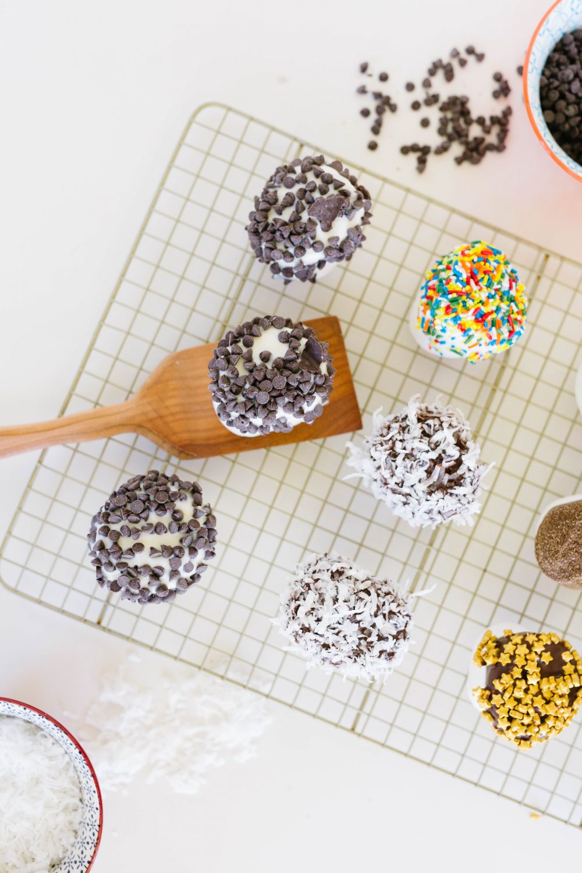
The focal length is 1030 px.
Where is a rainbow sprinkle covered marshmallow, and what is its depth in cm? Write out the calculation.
Position in the image: (470, 305)
Opposite edges: (437, 354), (503, 254)
Size in pixels = √((503 − 437)² + (354 − 254)²) = 120 px
Actual size ≈ 5.2 cm
Distance from the camera = focal length × actual size ÷ size in pixels = 1030 × 5.2 ÷ 120 = 44.6 cm
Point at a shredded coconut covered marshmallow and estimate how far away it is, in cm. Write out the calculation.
Position in the image: (421, 464)
Opposite edges: (372, 423), (479, 506)
Size in pixels = √((479 − 372)² + (506 − 423)²) = 135 px
Actual size ≈ 5.8 cm
Distance from the camera = focal length × actual size ÷ size in pixels = 1030 × 5.8 ÷ 135 = 44.3 cm
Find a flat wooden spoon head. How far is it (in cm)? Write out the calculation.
Position in the image: (200, 419)
Opposite edges: (144, 412), (353, 391)
Size in pixels = √((353 − 144)² + (412 − 391)²) = 210 px
Actual size ≈ 9.7 cm
Distance from the camera = focal length × actual size ÷ size in pixels = 1030 × 9.7 ÷ 210 = 47.6 cm
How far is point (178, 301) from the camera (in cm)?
49.5
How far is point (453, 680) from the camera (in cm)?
49.2
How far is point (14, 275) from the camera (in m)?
0.502
